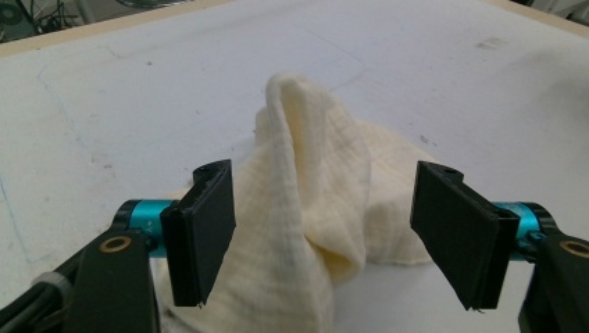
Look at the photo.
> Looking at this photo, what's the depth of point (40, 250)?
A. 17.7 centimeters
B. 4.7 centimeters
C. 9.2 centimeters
A. 17.7 centimeters
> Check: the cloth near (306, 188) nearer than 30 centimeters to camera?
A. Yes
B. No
A. Yes
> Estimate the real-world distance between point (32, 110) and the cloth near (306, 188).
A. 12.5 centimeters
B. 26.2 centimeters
B. 26.2 centimeters
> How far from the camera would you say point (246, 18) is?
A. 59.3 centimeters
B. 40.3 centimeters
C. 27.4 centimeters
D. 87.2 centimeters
B. 40.3 centimeters
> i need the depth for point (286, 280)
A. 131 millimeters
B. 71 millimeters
A. 131 millimeters
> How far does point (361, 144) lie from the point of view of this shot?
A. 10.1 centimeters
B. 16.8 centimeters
B. 16.8 centimeters
